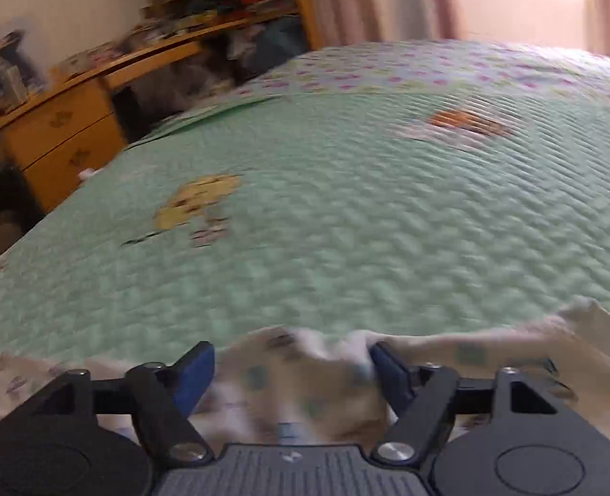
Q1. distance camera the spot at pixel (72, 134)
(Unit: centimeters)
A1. The estimated depth of the spot at pixel (72, 134) from the camera is 96.6 centimeters.

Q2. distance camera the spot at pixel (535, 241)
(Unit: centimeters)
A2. The estimated depth of the spot at pixel (535, 241) from the camera is 19.3 centimeters.

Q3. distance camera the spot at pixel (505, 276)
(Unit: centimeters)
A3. The estimated depth of the spot at pixel (505, 276) from the camera is 17.7 centimeters.

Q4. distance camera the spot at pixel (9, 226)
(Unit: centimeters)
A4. The estimated depth of the spot at pixel (9, 226) from the camera is 66.9 centimeters.

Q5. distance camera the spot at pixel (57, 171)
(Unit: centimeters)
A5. The estimated depth of the spot at pixel (57, 171) from the camera is 93.1 centimeters.

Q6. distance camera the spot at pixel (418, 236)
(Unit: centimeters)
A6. The estimated depth of the spot at pixel (418, 236) from the camera is 22.3 centimeters.

